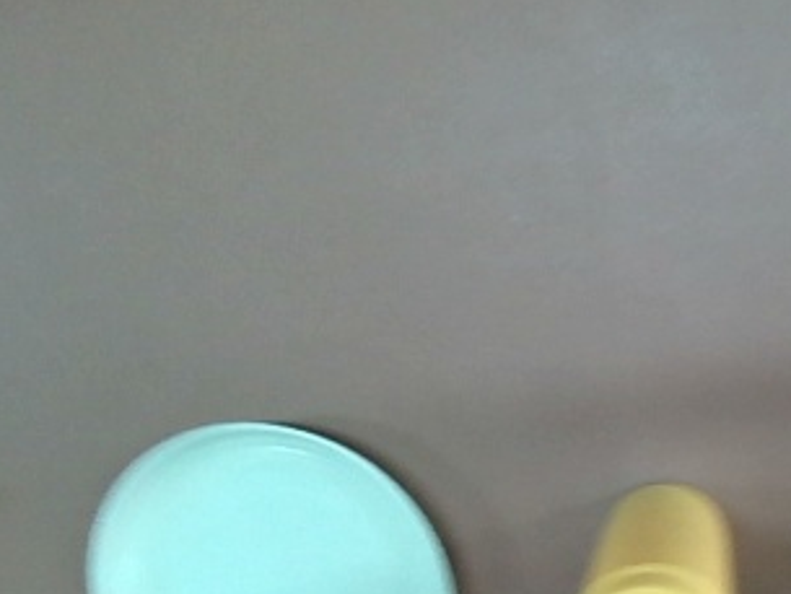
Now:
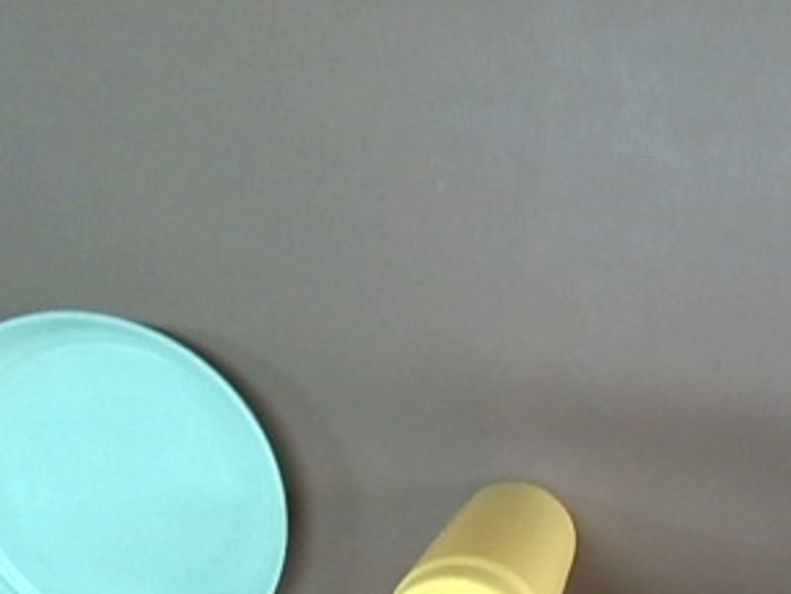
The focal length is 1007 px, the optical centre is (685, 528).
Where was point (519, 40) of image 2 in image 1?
[557, 56]
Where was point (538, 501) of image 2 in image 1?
[681, 497]
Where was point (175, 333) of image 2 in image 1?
[301, 423]
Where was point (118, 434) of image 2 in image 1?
[273, 531]
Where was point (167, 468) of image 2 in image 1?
[325, 551]
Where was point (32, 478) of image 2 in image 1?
[207, 590]
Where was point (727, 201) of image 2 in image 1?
out of view
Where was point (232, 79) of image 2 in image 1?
[298, 170]
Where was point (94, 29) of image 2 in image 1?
[166, 160]
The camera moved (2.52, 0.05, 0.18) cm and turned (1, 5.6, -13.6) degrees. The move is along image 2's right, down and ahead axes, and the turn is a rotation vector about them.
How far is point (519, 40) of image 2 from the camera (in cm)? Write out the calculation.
Match in image 1: (557, 56)
Lens distortion: small
With the camera's turn undone = (557, 56) rotated by (-1, -5.6, 13.6) degrees = (572, 43)
Parallax in x = 572 - 519 = 53 px
Pixels from centre = 572 - 685 = -113 px
Depth = (focal length * move right - pixels from centre * move ahead) / parallax = (1007 * 2.52 - (-113) * 0.18) / 53 = (2537.64 - (-20.34)) / 53 = 2557.98 / 53 = 48.3 cm
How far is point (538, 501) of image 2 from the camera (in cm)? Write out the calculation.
Match in image 1: (681, 497)
Lens distortion: small
With the camera's turn undone = (681, 497) rotated by (-1, -5.6, 13.6) degrees = (589, 503)
Parallax in x = 589 - 538 = 51 px
Pixels from centre = 589 - 685 = -96 px
Depth = (focal length * move right - pixels from centre * move ahead) / parallax = (1007 * 2.52 - (-96) * 0.18) / 51 = (2537.64 - (-17.28)) / 51 = 2554.92 / 51 = 50.1 cm
